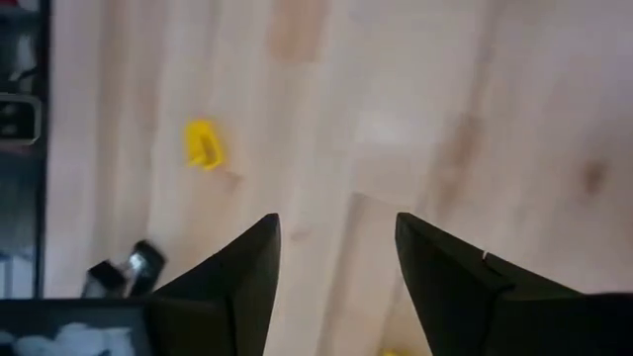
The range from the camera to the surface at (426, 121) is 19.9 cm.
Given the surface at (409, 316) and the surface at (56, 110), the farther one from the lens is the surface at (56, 110).
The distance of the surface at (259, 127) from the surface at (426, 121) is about 11.8 cm.
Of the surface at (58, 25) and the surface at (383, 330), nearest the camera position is the surface at (383, 330).
